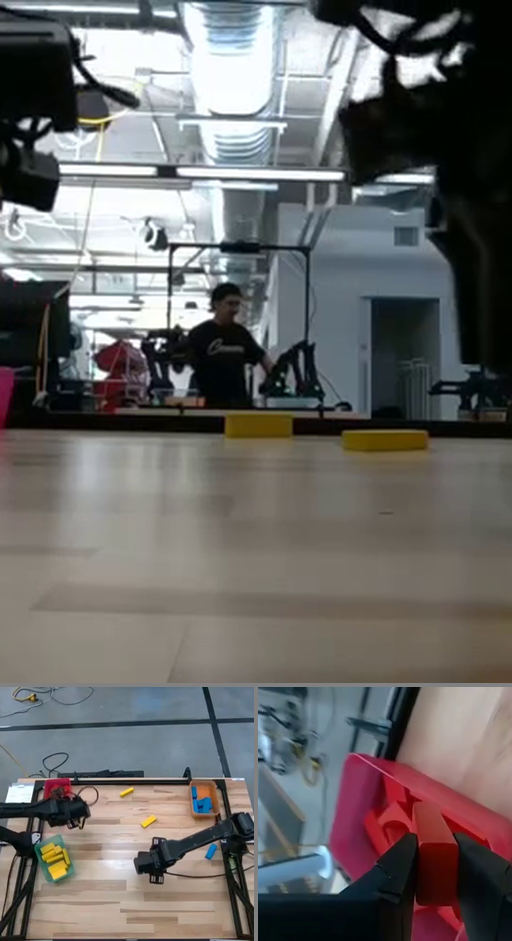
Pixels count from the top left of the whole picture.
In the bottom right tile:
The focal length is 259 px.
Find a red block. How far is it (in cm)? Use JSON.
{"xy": [434, 831], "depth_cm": 10.0}
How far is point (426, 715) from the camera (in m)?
0.28
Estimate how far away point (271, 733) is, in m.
2.63
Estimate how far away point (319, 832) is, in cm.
234.4
